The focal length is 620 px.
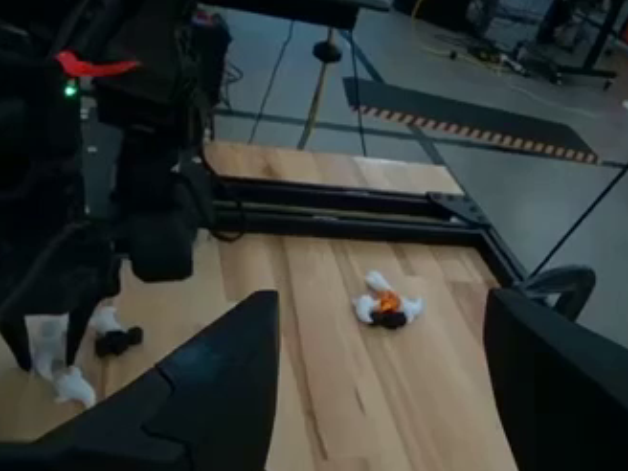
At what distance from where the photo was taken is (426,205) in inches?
28.05

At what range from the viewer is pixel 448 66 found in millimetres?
4004

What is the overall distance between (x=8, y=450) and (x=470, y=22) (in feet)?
16.42

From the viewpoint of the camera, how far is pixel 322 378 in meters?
0.49

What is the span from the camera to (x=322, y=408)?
18.49 inches

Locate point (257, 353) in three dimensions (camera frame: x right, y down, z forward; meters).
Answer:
(-0.008, 0.016, 0.085)

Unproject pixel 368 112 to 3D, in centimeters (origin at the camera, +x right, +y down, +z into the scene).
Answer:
(26.9, -60.6, 303.5)

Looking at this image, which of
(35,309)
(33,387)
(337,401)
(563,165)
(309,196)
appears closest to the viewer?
(35,309)

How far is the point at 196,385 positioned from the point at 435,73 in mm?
3915

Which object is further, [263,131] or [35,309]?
[263,131]

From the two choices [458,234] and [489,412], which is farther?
[458,234]

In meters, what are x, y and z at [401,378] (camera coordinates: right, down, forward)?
(0.071, 0.116, 0.513)

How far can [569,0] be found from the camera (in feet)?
13.76

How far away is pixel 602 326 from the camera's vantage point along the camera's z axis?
6.737 feet

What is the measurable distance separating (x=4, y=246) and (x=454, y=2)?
470.4 cm

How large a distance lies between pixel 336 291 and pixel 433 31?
4.43m

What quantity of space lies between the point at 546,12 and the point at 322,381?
453.7 centimetres

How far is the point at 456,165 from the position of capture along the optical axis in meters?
2.81

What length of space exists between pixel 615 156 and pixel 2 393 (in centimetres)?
350.8

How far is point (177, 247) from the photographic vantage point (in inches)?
16.66

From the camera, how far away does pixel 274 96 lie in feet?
9.61

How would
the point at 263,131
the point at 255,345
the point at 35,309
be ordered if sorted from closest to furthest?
the point at 255,345
the point at 35,309
the point at 263,131

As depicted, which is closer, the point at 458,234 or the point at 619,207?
the point at 458,234
